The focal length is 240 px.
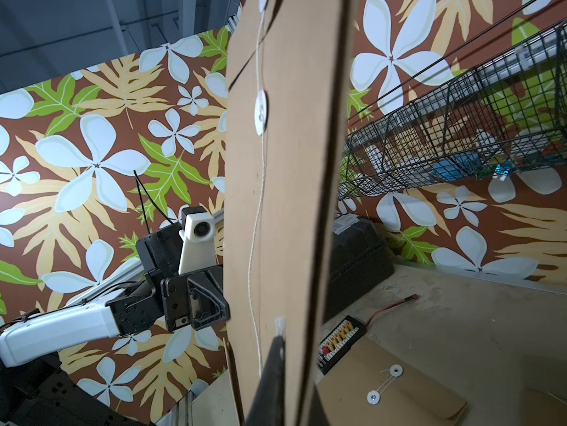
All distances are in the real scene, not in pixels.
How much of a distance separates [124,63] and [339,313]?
946 mm

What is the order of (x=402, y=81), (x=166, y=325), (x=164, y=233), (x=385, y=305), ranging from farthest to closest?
(x=385, y=305)
(x=402, y=81)
(x=164, y=233)
(x=166, y=325)

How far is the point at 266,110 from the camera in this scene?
0.352ft

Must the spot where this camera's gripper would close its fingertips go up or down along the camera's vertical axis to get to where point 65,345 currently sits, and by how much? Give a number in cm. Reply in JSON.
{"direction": "down", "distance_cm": 14.2}

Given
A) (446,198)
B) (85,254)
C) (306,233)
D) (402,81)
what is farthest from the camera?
(85,254)

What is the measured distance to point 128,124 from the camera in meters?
0.718

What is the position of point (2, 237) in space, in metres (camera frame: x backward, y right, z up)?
(-0.602, -0.707, -0.057)

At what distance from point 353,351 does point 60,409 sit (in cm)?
55.4

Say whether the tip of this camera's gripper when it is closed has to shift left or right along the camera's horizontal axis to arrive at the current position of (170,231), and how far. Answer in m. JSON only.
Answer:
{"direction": "left", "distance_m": 0.175}

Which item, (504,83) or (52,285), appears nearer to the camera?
(504,83)

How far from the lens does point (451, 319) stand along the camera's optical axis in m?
0.492

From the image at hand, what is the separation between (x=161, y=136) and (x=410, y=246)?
841 millimetres

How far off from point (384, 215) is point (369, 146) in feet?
0.728

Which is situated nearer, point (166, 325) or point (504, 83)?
point (166, 325)

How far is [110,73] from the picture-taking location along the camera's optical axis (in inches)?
27.67

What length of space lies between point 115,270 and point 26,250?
203mm

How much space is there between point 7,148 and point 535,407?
1153mm

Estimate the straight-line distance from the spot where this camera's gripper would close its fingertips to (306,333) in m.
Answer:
0.032

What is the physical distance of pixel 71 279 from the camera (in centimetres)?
65.2

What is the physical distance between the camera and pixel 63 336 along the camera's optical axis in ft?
1.220

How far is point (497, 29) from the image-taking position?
0.351 meters

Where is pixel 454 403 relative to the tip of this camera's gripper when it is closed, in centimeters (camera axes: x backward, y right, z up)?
(-27.0, 26.2, -22.2)

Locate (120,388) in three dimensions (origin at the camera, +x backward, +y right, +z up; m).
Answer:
(-0.689, -0.469, -0.471)

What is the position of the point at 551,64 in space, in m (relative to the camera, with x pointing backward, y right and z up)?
(-0.327, 0.371, 0.191)

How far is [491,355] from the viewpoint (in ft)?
1.310

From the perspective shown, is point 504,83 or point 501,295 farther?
point 501,295

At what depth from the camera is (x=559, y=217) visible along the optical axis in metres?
0.408
